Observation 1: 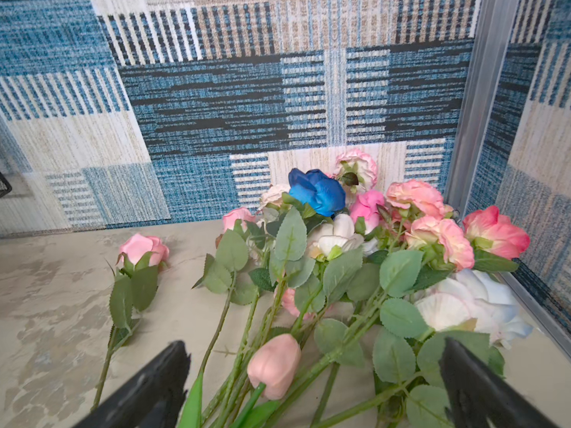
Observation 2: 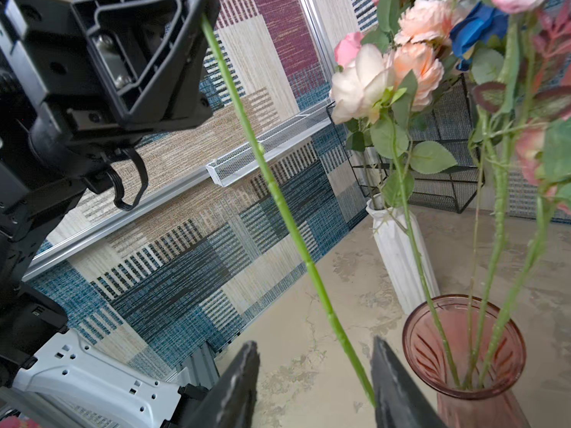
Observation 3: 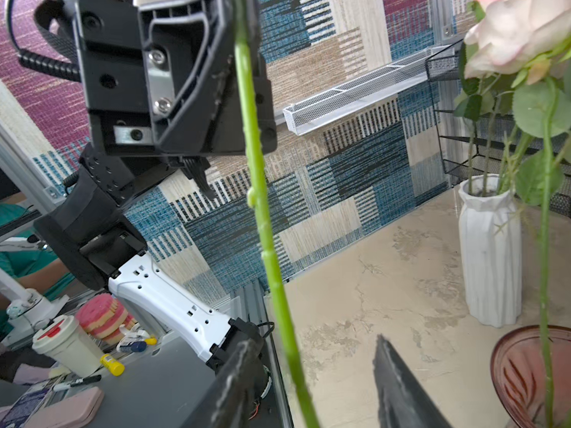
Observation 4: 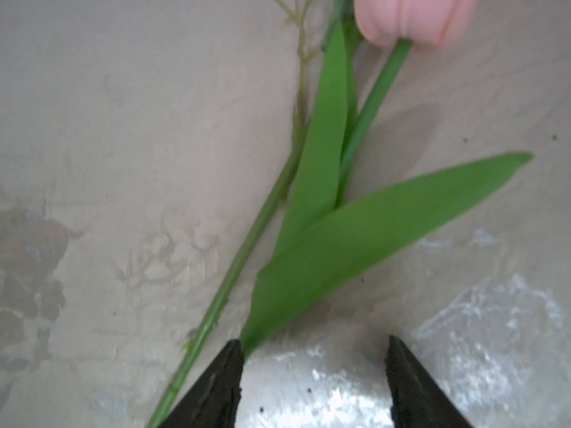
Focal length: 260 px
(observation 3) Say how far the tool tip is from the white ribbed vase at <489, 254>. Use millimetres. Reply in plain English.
The white ribbed vase at <489, 254> sits 384 millimeters from the gripper's fingertips.
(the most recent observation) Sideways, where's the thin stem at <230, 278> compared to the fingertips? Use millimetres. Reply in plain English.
The lateral offset of the thin stem at <230, 278> from the gripper fingertips is 34 millimeters to the left.
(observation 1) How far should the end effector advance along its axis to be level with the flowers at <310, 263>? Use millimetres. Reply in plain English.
The remaining forward travel before the fingers are even with the flowers at <310, 263> is 154 millimeters.
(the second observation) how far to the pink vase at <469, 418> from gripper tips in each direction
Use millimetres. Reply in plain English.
The gripper-frame move from the fingertips to the pink vase at <469, 418> is 145 millimeters to the right, 182 millimeters down and 70 millimeters forward.
